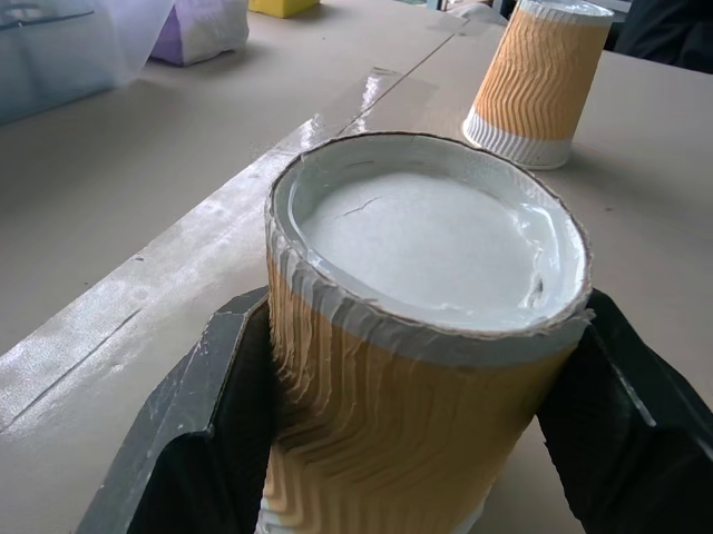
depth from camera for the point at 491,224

It's about 8.5 cm away.

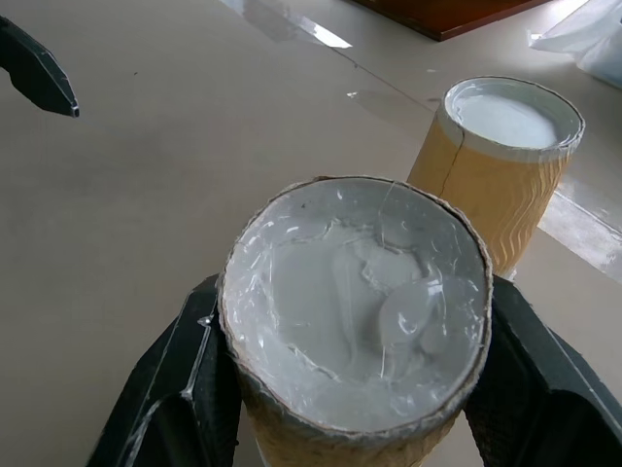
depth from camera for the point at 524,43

It's about 38.1 cm away.

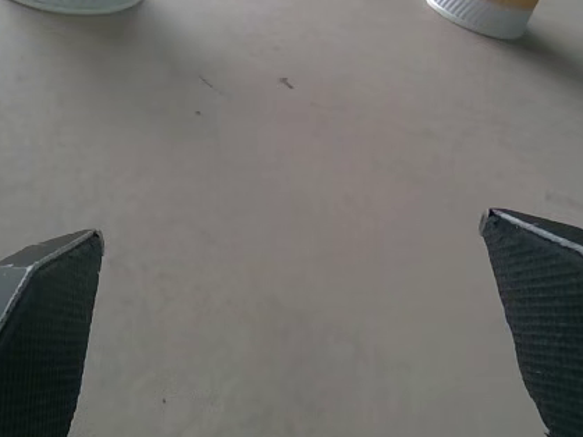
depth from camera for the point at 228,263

It's about 16.7 cm away.

